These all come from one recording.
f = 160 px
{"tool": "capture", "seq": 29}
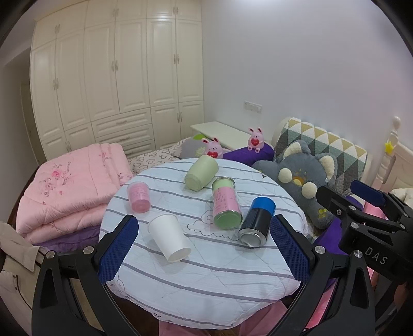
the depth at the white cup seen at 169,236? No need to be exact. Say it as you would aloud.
twenty-eight centimetres
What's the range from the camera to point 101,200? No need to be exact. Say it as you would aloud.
seventy-three centimetres
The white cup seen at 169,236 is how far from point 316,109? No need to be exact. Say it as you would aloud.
one hundred twenty-one centimetres
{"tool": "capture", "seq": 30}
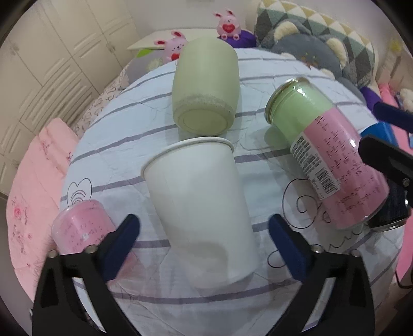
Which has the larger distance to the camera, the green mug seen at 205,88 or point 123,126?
point 123,126
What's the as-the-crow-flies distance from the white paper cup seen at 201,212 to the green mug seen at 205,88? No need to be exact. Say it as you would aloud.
ten centimetres
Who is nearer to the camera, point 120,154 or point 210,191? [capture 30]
point 210,191
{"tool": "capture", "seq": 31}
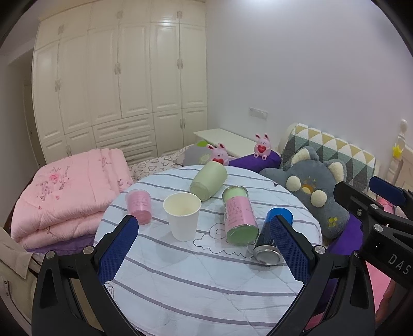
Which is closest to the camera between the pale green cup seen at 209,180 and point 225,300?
point 225,300
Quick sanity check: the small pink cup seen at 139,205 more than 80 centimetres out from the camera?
no
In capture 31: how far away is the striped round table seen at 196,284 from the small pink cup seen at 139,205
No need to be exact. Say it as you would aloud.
twenty-one centimetres
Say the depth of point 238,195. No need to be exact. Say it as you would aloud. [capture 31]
thirty-five centimetres
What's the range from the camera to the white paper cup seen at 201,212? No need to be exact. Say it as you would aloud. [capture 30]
nine centimetres
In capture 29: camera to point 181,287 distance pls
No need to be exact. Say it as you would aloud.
twenty-three centimetres
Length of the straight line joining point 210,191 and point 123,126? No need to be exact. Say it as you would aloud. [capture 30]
eighteen centimetres
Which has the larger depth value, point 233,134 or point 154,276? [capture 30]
point 233,134
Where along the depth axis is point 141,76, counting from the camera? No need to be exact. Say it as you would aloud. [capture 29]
one hundred fifty-eight centimetres
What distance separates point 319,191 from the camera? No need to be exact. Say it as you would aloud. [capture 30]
ten centimetres
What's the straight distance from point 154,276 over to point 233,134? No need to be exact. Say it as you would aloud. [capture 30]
sixteen centimetres
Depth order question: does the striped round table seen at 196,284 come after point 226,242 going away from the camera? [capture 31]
no
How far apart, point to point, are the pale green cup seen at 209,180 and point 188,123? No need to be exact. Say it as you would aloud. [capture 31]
one hundred eighty-six centimetres
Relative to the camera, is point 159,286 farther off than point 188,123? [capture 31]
no
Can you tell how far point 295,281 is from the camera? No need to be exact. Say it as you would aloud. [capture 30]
ten centimetres
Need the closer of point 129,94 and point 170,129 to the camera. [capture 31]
point 129,94
